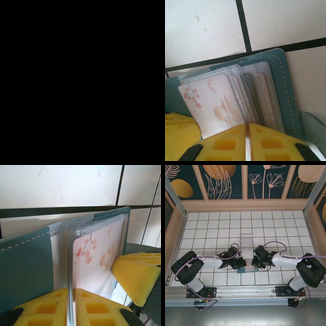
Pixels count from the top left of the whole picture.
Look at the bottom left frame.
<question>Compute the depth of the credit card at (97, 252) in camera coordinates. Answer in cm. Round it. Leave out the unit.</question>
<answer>11</answer>
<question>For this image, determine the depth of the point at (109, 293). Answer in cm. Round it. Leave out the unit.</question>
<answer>16</answer>
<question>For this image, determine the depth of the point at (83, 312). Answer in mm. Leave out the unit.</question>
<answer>61</answer>
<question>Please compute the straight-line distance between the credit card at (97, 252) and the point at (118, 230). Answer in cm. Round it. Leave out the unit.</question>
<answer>4</answer>
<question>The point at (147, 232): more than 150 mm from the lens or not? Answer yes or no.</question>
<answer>Yes.</answer>
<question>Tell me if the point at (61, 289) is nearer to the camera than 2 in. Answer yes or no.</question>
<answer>No.</answer>
